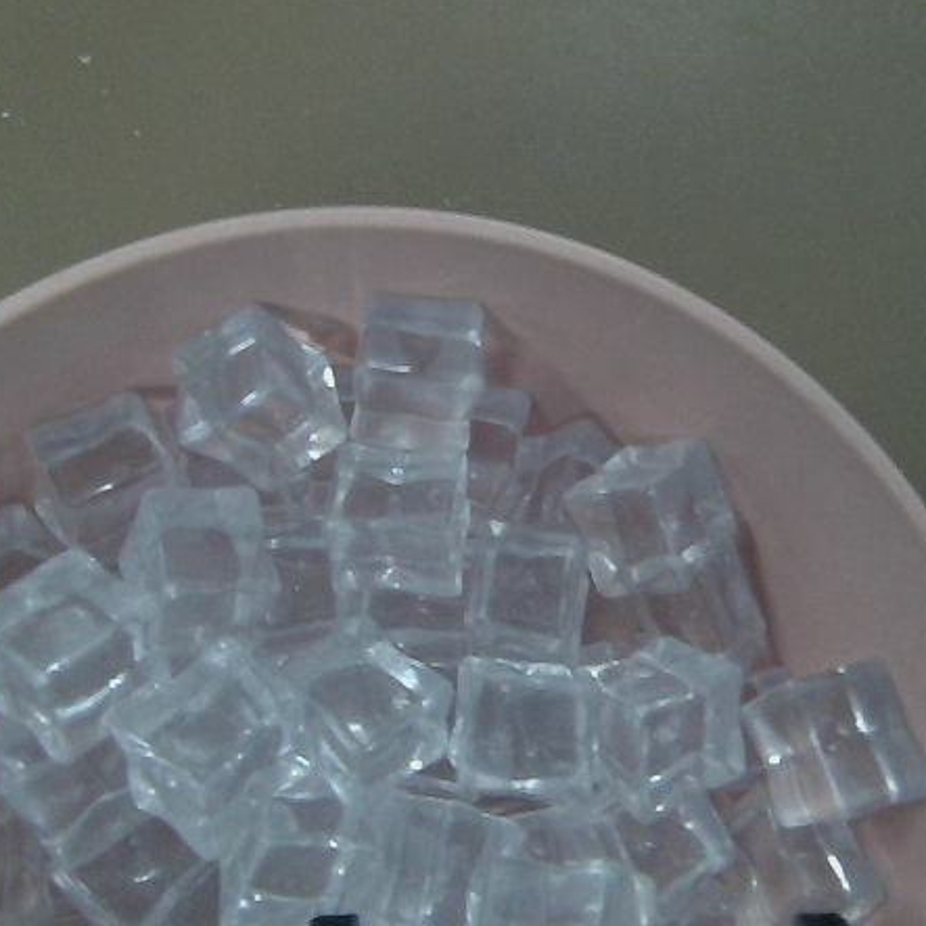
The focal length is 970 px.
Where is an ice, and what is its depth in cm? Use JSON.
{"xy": [258, 408], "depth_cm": 17.4}
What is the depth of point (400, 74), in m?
0.270
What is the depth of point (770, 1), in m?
0.285
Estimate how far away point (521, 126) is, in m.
0.270
